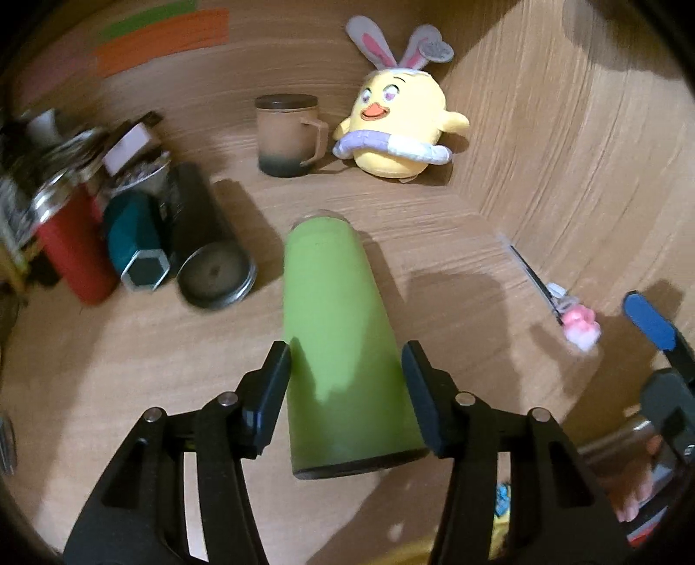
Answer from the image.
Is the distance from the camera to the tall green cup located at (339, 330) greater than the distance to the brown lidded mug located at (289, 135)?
nope

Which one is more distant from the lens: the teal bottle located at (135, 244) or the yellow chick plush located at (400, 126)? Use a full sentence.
Depth comparison of the teal bottle located at (135, 244) and the yellow chick plush located at (400, 126): the farther is the yellow chick plush.

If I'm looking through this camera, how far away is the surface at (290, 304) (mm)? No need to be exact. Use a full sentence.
The estimated depth of the surface at (290, 304) from the camera is 146 mm.

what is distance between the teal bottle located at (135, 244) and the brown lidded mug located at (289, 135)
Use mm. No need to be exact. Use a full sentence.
The vector from the teal bottle located at (135, 244) to the brown lidded mug located at (289, 135) has a length of 238 mm.

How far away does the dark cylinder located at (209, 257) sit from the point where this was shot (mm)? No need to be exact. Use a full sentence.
The range from the camera to the dark cylinder located at (209, 257) is 170 mm.

